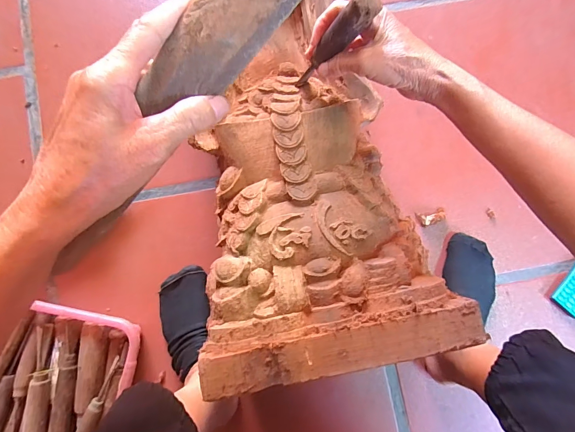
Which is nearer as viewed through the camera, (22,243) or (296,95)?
(22,243)

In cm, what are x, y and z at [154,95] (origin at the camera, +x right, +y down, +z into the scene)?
(-8.5, -7.7, 21.4)

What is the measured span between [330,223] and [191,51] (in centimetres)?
22.4

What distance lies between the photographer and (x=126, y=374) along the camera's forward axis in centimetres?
47.6

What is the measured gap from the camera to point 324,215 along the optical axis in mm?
370

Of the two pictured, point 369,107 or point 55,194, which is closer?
point 55,194

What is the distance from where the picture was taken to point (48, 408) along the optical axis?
18.99 inches

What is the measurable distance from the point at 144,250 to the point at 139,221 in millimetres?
48

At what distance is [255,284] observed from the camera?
0.370m

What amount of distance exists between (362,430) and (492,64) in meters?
0.660

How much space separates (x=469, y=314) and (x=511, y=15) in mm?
582

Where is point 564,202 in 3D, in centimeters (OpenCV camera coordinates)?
(20.9, -1.1, 25.5)

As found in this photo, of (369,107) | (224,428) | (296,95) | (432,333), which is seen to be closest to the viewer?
(432,333)

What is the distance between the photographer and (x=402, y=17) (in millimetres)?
614

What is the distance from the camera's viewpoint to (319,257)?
0.367 m

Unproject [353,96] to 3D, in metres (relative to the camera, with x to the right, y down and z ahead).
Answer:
(0.090, -0.163, 0.453)

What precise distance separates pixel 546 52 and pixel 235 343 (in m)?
0.713

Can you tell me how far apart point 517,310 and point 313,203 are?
1.442 feet

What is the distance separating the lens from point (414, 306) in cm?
35.8

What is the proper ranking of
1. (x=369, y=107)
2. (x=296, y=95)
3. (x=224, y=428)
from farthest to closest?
(x=224, y=428) → (x=369, y=107) → (x=296, y=95)

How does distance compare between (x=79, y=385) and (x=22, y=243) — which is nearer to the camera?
(x=22, y=243)

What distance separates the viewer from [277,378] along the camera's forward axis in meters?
0.356

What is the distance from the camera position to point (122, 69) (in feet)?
0.604
